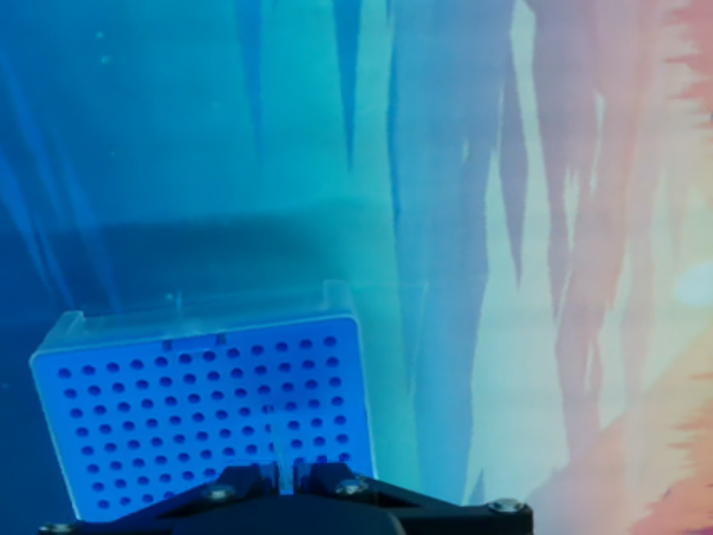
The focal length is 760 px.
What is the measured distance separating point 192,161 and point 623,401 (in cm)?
21.1

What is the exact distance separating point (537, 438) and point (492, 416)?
0.080ft

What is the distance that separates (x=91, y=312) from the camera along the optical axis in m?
0.302

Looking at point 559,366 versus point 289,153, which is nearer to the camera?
point 289,153

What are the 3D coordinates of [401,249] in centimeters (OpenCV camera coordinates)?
(1.8, -0.7, 30.3)

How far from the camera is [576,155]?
294 mm

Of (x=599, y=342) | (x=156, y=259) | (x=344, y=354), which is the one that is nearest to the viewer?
(x=344, y=354)

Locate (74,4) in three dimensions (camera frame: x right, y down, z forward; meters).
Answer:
(-0.096, -0.090, 0.255)

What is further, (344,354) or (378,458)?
(378,458)

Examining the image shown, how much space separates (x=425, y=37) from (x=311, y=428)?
0.466ft

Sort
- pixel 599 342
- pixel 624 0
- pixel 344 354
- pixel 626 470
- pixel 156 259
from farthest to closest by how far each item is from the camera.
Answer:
1. pixel 626 470
2. pixel 599 342
3. pixel 156 259
4. pixel 624 0
5. pixel 344 354

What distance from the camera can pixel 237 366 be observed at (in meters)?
0.248

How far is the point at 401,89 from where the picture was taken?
0.911 feet

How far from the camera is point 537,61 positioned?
0.278m

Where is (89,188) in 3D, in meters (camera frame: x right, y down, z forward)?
(-0.101, -0.030, 0.281)

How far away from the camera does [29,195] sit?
0.280 metres

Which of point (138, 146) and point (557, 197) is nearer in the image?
point (138, 146)

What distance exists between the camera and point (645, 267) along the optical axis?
0.315 m

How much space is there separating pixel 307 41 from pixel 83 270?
125mm

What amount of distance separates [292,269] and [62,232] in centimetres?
9.1

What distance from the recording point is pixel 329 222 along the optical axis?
11.62 inches

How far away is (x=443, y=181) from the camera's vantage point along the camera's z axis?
293 millimetres

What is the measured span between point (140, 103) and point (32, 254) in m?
0.075
